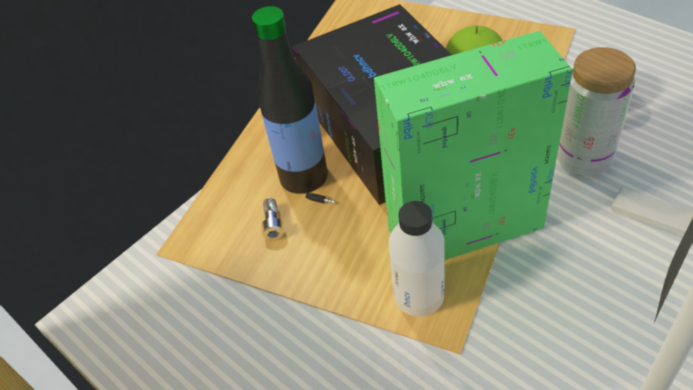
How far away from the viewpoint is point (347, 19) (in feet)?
3.419

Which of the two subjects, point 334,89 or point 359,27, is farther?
point 359,27

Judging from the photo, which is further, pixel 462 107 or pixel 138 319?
pixel 138 319

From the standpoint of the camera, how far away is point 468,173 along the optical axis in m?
0.651

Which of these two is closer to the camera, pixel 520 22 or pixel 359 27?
pixel 359 27

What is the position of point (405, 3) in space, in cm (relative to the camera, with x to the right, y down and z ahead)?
(8.9, -28.9, 105.4)

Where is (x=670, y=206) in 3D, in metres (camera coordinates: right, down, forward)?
(0.348, 0.013, 0.749)

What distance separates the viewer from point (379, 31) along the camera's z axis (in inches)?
34.12

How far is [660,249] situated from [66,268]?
935 mm

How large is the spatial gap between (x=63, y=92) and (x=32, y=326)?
0.430 meters

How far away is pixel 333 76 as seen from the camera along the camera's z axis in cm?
81.9

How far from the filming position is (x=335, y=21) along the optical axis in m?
1.043

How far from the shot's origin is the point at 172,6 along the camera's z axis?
1.106 m

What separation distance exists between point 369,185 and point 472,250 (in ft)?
0.466

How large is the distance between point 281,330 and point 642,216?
0.403 metres

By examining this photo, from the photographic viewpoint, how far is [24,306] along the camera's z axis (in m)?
1.164

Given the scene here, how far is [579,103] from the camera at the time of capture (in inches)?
28.69
